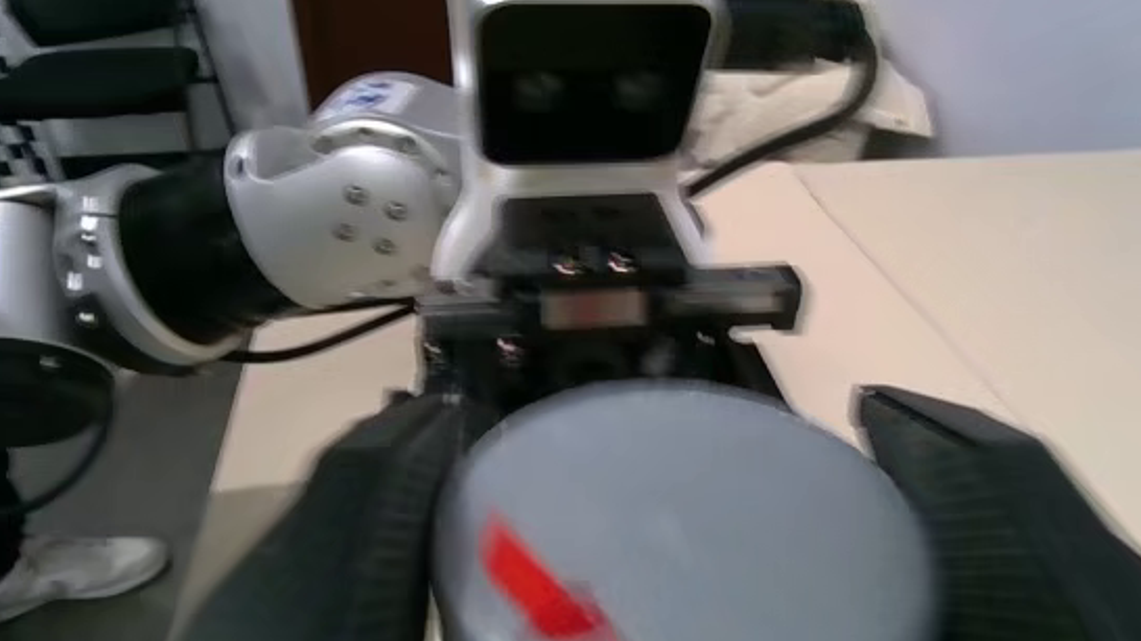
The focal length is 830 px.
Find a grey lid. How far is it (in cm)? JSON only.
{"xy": [749, 560], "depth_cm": 7.5}
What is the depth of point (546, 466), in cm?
8.2
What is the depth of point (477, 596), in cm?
7.0
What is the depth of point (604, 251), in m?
0.162
